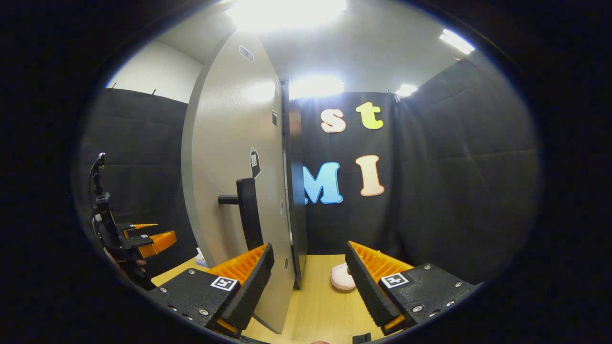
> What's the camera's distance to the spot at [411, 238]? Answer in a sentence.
The range from the camera to the spot at [411, 238] is 728 millimetres.
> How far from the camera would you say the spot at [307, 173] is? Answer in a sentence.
The spot at [307, 173] is at a depth of 1057 millimetres.
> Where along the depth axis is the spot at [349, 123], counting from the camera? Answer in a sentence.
The distance from the camera to the spot at [349, 123] is 1115 millimetres.
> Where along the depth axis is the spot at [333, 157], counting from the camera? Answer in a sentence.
The range from the camera to the spot at [333, 157] is 1081 millimetres.
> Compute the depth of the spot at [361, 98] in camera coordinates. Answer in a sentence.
The spot at [361, 98] is at a depth of 1150 millimetres.
